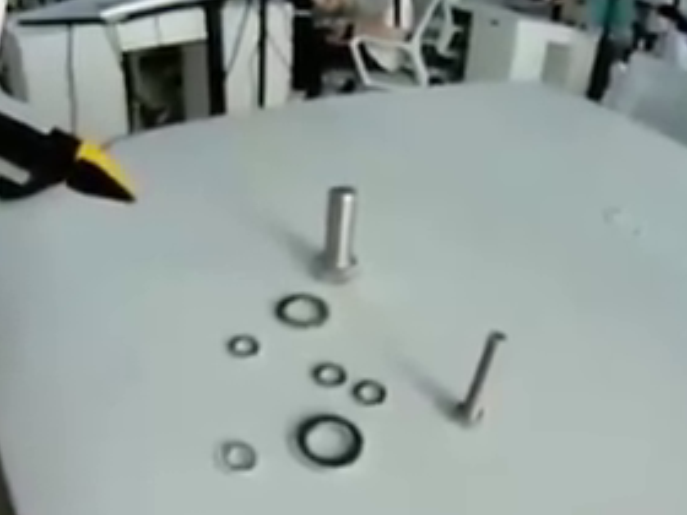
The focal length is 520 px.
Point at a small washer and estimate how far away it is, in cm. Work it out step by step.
Position in the image: (332, 442)
Endpoints: (295, 441), (364, 441)
Size in the image = 364 - 295 = 69 px
Actual size ≈ 3.5 cm
Depth = focal length × actual size / size in the image = 520 × 3.5 / 69 = 26.4 cm
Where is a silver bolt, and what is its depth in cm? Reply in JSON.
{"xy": [472, 405], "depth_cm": 26.1}
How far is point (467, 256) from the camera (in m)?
0.396
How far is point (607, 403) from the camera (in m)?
0.273
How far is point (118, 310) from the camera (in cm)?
33.8
